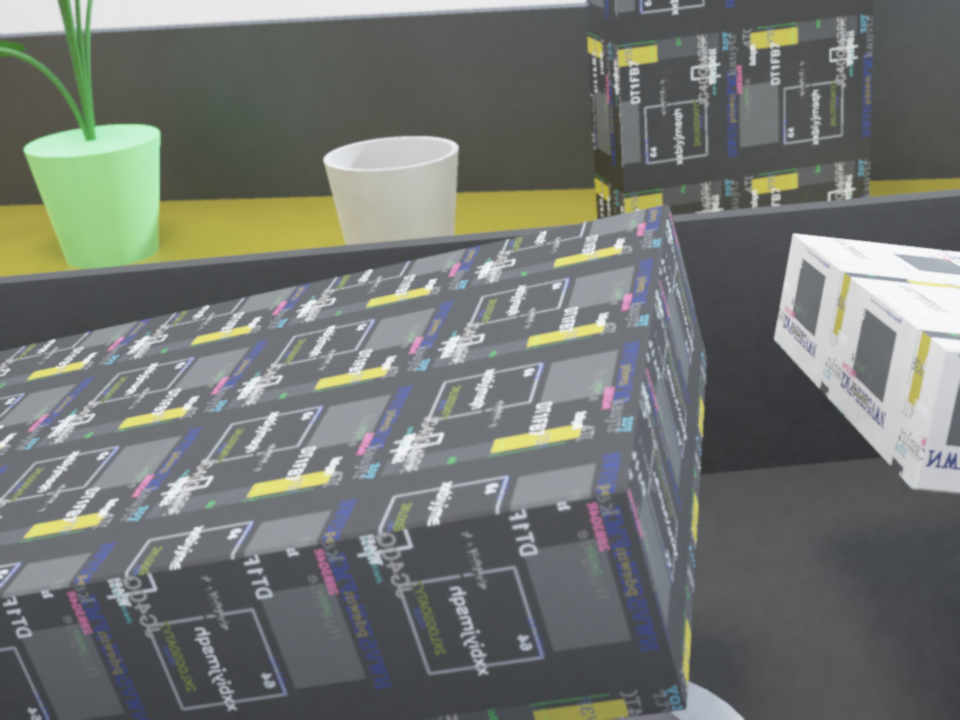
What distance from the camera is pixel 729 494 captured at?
62.8cm

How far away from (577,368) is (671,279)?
86 mm

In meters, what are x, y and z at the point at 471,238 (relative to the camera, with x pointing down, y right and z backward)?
(-0.050, -0.004, -0.605)

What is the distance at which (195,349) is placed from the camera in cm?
47.1

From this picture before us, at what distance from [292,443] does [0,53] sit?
73.6 cm

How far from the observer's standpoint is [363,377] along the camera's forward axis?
404 millimetres

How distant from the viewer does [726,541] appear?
0.591 m

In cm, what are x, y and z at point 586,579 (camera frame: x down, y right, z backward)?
(4.7, 2.3, -31.1)

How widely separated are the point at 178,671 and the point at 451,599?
0.228 ft

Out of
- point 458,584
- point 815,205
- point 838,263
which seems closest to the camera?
point 458,584

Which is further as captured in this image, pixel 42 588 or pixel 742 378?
pixel 742 378

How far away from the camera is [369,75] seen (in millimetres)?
1109

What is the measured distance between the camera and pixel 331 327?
452 millimetres

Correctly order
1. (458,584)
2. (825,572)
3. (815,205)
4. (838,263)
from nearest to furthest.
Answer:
1. (458,584)
2. (838,263)
3. (825,572)
4. (815,205)

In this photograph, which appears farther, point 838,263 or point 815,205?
point 815,205

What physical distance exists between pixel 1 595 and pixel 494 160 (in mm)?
814

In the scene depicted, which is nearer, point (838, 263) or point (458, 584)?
point (458, 584)

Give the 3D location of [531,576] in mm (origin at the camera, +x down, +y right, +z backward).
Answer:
(46, 11, -313)

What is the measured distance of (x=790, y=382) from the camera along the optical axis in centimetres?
63.3

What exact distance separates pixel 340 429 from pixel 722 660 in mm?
204

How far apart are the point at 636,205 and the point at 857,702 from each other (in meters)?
0.462

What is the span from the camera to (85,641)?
0.340 meters

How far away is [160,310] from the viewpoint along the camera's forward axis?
1.992 ft
